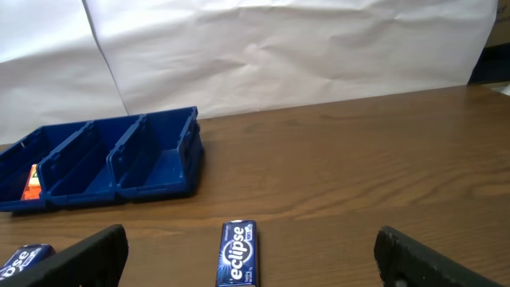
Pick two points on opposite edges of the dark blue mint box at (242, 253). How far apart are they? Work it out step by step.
Physical span: about 3.9 cm
Edges: (219, 253), (257, 253)
Apparent span = 257 - 219 = 38 px
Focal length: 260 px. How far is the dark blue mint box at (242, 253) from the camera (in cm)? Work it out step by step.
Distance from the camera = focal length * physical span / apparent span = 260 * 3.9 / 38 = 26.7 cm
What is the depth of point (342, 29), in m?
0.538
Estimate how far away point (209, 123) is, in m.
0.603
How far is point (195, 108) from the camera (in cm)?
46.4
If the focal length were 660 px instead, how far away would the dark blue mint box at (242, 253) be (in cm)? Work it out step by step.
Distance from the camera = focal length * physical span / apparent span = 660 * 3.9 / 38 = 67.7 cm
